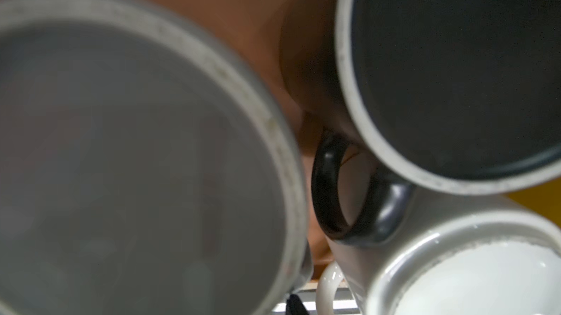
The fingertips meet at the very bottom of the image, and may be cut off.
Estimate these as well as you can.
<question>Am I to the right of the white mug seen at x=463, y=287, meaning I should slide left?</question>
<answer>no</answer>
